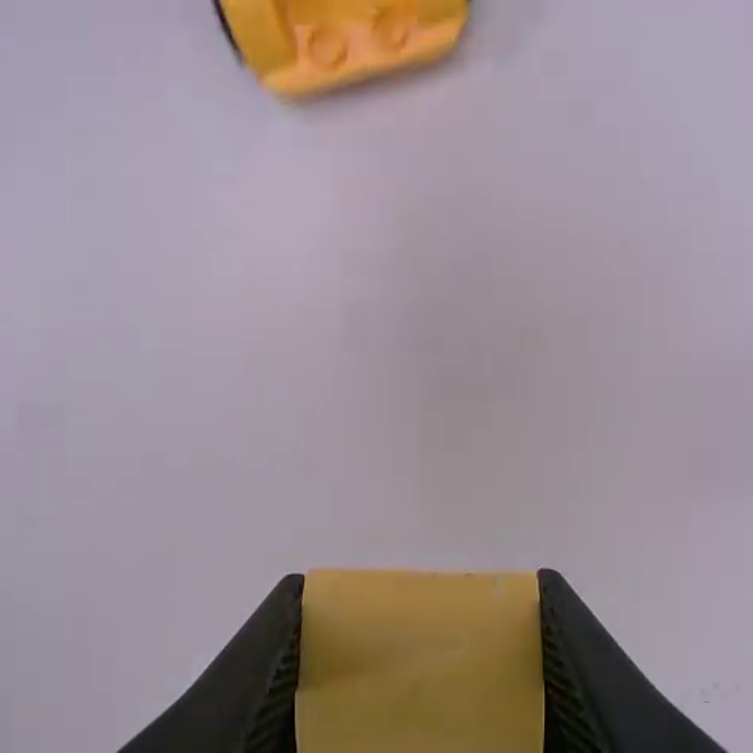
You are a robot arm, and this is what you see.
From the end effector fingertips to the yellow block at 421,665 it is 1.7 cm.
